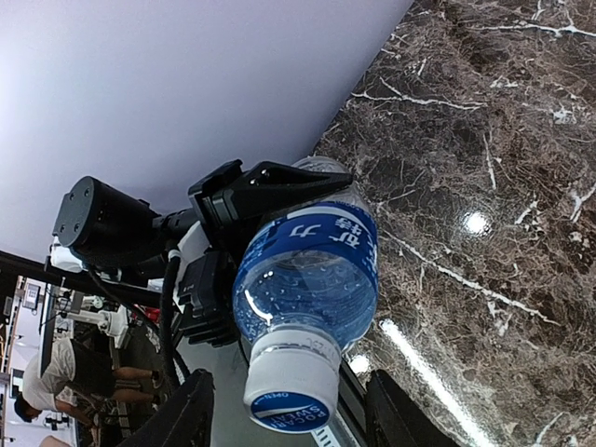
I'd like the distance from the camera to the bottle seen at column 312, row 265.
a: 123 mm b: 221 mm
a
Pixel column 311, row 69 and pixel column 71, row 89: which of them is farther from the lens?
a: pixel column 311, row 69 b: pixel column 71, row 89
a
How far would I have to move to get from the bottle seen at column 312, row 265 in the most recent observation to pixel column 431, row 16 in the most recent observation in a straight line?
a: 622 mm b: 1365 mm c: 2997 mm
a
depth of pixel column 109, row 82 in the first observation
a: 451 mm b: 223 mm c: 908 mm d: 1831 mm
a
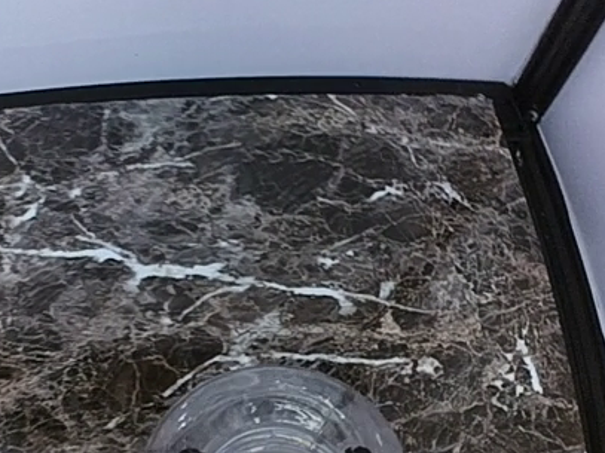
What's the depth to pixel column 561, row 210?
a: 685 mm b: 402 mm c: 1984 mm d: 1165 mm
b
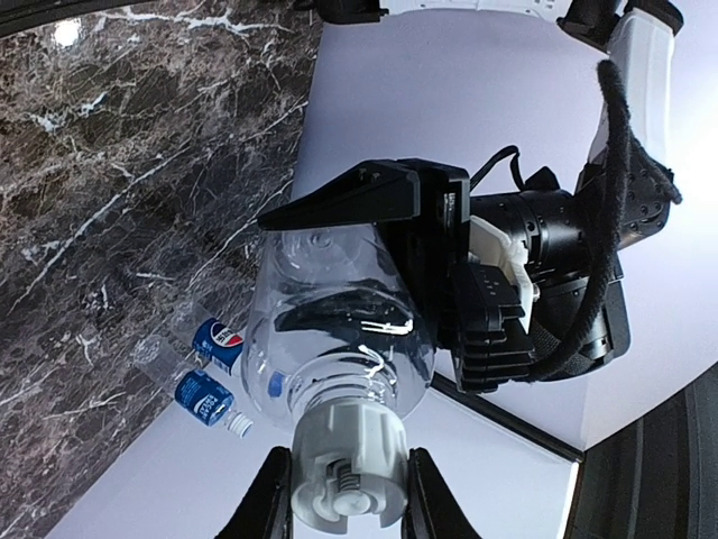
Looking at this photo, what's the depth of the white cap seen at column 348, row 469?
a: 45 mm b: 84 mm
b
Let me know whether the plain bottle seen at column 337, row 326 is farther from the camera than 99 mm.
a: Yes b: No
a
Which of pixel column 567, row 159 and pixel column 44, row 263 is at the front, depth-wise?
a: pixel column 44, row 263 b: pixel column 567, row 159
a
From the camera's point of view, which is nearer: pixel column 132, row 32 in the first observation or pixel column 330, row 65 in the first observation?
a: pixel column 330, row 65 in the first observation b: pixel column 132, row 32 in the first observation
b
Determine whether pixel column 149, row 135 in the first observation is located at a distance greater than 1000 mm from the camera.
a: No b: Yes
a
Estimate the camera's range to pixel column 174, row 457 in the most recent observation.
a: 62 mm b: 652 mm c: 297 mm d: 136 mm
b
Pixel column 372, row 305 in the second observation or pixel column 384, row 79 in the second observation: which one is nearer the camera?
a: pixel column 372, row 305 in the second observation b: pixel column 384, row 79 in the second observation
a
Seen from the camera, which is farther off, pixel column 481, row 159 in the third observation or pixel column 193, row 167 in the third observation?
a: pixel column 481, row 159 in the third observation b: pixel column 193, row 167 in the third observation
a
